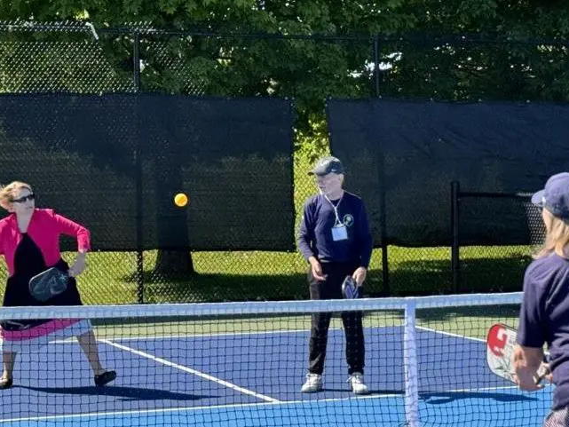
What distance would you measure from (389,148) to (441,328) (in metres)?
2.64

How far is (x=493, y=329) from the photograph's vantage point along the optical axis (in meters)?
5.15

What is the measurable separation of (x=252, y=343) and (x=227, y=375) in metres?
2.03

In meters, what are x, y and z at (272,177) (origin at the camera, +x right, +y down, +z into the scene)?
(-0.14, -0.41, 15.51)

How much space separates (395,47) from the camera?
19.3 meters

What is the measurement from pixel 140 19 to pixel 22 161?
168 inches

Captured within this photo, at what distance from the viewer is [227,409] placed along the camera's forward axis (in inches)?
379

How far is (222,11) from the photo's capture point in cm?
1870

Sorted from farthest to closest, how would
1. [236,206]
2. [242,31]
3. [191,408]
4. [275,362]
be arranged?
1. [242,31]
2. [236,206]
3. [275,362]
4. [191,408]

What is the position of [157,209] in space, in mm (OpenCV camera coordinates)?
(-1378, -39, 15201)

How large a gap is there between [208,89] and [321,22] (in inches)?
87.7

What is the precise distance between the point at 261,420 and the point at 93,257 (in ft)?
41.1

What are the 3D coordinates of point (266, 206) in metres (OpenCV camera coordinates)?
(-0.20, -0.08, 15.46)

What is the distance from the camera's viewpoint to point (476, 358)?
11.9 meters

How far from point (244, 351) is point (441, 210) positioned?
171 inches

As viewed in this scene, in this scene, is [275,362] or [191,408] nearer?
[191,408]

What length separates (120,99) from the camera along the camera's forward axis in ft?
49.6

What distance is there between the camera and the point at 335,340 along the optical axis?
13.0 m

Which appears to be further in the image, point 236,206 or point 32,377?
point 236,206

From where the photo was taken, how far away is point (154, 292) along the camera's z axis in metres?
17.4

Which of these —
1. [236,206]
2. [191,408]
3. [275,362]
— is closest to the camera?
[191,408]

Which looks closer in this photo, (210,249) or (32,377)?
(32,377)

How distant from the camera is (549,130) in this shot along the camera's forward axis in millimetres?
16666
